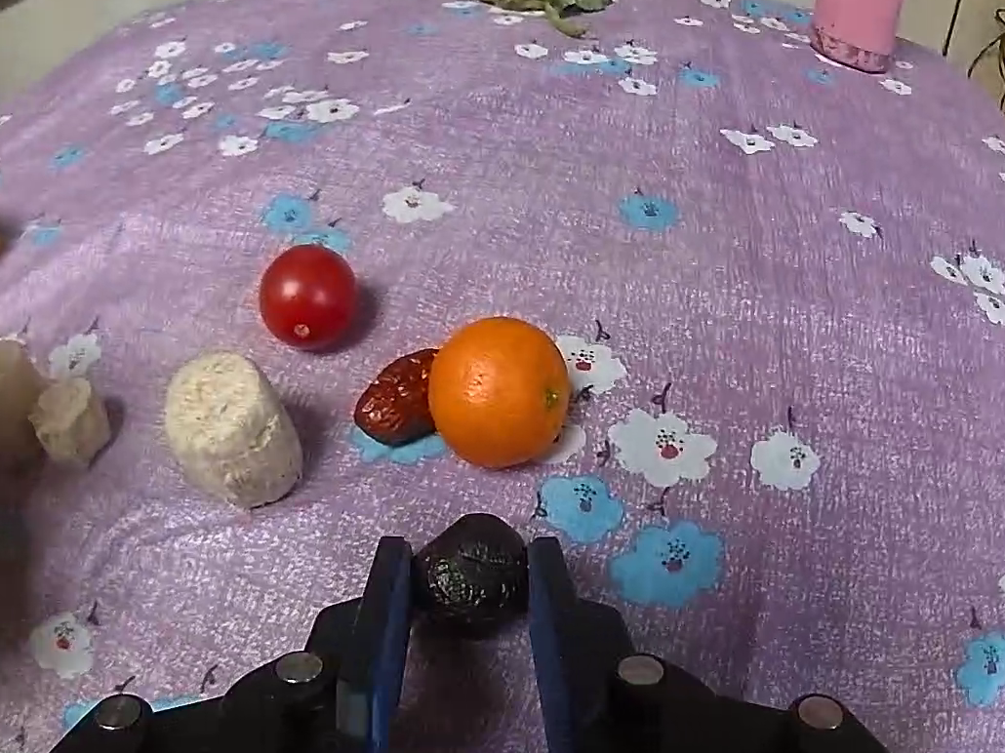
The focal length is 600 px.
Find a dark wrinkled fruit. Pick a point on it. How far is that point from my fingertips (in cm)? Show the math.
Where the fingertips would meet: at (466, 565), depth ≈ 12.9 cm
Dark wrinkled fruit: at (472, 574), depth ≈ 11.5 cm
Ahead = object depth - fingertip depth = 11.5 - 12.9 = -1.4 cm
Right of the fingertips ≈ 0.1 cm
Down from the fingertips ≈ -0.2 cm
Straight-line distance = √(ahead² + right² + down²) = √((-1.4)² + 0.1² + (-0.2)²) = 1.4 cm
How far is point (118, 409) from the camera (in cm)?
16.8
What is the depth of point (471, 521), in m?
0.124
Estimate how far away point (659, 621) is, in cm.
12.1
